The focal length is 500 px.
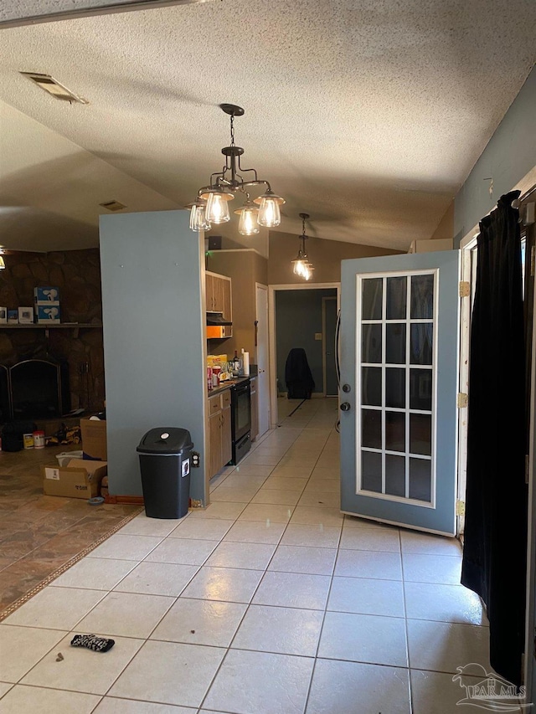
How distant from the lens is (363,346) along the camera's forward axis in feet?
12.5

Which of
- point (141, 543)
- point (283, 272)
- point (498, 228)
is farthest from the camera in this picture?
point (283, 272)

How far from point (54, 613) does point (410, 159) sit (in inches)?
131

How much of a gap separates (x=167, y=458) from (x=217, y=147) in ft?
7.69

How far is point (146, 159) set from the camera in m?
4.07

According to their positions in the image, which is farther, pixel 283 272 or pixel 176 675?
pixel 283 272

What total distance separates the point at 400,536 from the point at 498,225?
2.37 meters

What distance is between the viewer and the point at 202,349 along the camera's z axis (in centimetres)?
416

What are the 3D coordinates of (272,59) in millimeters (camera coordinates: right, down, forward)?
(20, -1262, 2096)

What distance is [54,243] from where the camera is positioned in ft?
22.6

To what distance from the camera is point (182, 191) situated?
5211 mm

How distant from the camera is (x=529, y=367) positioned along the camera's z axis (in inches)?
77.5

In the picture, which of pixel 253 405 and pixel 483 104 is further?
pixel 253 405

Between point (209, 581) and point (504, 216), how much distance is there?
98.5 inches

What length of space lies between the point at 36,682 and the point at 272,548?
1607 mm

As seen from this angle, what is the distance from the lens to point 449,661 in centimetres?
224

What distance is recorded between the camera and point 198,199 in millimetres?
3111

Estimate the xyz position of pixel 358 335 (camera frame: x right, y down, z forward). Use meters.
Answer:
(0.70, -0.17, 3.80)

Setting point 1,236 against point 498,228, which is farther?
point 1,236

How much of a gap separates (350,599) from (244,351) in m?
4.06

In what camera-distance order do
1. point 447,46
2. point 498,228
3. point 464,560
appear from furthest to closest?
point 464,560, point 498,228, point 447,46

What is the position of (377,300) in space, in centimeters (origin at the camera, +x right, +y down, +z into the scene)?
(82, -42, 372)

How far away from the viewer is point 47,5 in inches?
56.9
